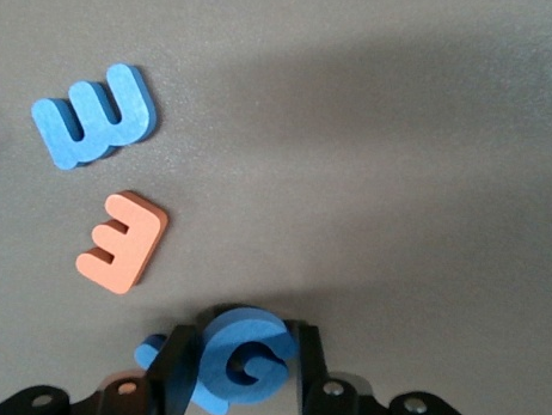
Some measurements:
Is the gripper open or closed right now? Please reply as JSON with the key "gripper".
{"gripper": "open"}
Tell me how far into the scene the point at (176, 282) sits, measured from the camera. Use inches. No need to be exact.
6
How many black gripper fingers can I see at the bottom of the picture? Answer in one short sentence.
There are two black gripper fingers in view.
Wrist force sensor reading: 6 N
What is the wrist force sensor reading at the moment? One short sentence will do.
The wrist force sensor reads 6 N.
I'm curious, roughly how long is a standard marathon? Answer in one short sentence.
A standard marathon is about 42.2 kilometres long.
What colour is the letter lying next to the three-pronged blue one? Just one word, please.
Orange
